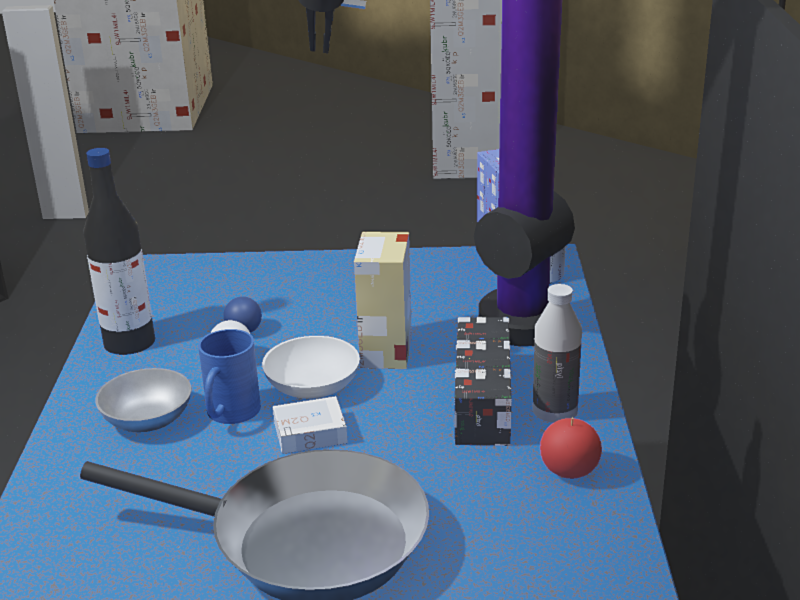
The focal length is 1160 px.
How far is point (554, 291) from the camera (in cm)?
144.1
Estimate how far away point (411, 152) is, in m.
4.091
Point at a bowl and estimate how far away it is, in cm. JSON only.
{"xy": [144, 399], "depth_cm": 157.0}
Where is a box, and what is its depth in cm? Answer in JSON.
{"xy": [483, 382], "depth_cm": 146.3}
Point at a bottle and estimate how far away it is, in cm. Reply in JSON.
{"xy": [116, 264], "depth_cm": 161.7}
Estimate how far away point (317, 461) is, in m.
1.392
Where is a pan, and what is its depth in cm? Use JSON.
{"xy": [304, 520], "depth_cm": 134.4}
